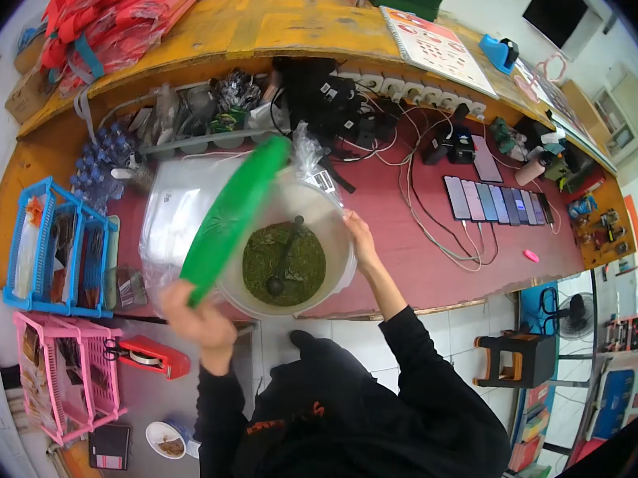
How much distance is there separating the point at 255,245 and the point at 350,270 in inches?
10.52

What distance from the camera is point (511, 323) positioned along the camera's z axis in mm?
1379

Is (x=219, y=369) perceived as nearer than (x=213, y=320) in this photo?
No

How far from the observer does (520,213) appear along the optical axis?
0.79 m

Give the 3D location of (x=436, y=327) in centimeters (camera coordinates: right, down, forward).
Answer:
(77.8, 58.0, 143.1)

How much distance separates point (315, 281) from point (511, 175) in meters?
1.01

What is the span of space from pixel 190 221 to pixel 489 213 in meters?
1.00

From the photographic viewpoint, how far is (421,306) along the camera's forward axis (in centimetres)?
62.5

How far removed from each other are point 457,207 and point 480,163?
11.99 inches

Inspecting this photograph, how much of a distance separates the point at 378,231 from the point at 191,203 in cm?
52.9

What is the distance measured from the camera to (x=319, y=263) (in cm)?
61.3

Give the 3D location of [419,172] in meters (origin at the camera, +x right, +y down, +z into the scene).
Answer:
(0.344, -0.228, 0.780)

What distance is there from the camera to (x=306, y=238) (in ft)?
2.04

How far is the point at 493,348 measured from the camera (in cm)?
127.4

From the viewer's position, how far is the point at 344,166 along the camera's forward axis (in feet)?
2.41

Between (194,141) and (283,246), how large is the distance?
43.0cm

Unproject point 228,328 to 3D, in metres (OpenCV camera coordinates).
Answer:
(-0.101, 0.099, 0.250)

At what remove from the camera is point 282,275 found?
59.3 cm

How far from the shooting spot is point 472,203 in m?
0.77
